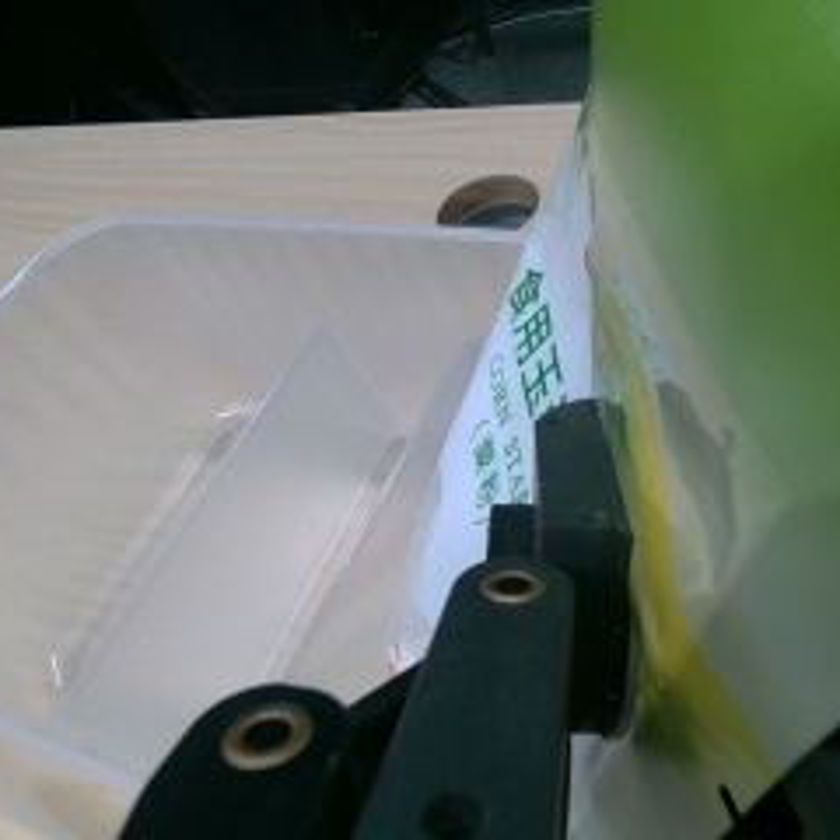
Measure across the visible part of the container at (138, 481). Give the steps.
Physical size ≈ 15.0 cm
Edges: (42, 749), (207, 221)
Size in pixels = √((207 − 42)² + (749 − 221)²) = 553 px
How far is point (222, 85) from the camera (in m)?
1.63
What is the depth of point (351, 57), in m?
1.58
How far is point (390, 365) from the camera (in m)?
0.25
